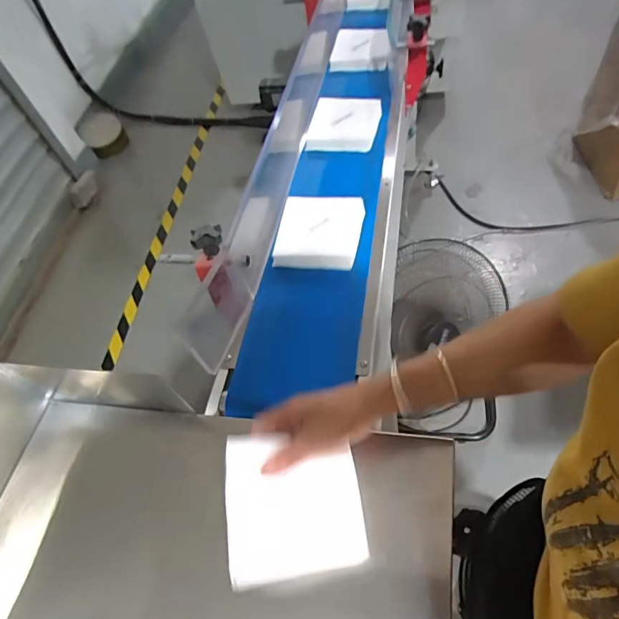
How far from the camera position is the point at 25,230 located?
6.726 ft

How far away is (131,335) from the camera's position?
1678 mm

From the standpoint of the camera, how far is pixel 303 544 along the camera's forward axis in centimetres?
39.5

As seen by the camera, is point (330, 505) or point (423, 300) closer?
point (330, 505)

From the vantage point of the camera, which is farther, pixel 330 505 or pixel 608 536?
pixel 330 505

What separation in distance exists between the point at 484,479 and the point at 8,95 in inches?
88.37

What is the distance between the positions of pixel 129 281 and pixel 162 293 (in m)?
0.788

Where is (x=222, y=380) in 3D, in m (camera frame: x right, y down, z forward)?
(-0.108, 0.090, 0.573)

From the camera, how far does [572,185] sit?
182.8 cm

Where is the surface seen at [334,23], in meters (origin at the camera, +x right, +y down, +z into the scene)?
(0.063, -0.670, 1.095)

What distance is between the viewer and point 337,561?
395mm

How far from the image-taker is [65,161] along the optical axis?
2188mm

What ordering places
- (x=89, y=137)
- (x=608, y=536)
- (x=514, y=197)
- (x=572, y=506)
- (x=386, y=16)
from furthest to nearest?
(x=89, y=137), (x=514, y=197), (x=386, y=16), (x=572, y=506), (x=608, y=536)

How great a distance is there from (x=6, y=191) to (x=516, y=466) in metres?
2.181

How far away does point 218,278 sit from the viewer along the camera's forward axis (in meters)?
0.569

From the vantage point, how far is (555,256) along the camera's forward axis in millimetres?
1638

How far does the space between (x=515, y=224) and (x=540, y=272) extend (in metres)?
0.268

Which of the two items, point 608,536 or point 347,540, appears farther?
point 347,540

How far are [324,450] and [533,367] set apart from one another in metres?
0.210

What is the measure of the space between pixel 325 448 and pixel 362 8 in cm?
110.8

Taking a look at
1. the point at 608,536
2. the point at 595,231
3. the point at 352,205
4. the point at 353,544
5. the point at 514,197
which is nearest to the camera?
the point at 608,536

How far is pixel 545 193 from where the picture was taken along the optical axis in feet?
6.003

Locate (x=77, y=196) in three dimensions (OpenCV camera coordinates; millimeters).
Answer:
(-1065, -513, 2212)
